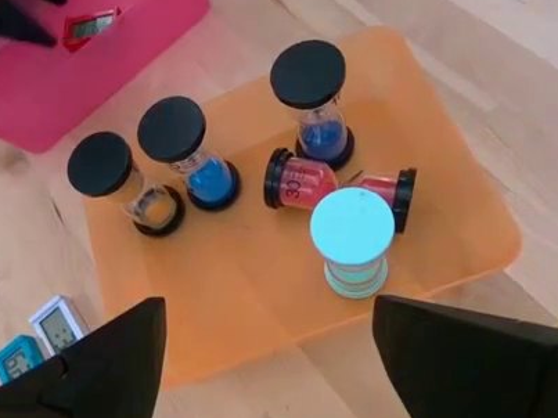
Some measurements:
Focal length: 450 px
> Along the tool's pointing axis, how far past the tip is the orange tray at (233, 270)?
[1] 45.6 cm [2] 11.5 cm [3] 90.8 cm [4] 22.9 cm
4
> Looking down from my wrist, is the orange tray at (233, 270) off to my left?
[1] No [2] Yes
2
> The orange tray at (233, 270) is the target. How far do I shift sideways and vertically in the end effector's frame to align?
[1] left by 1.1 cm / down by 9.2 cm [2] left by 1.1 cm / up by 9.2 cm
1
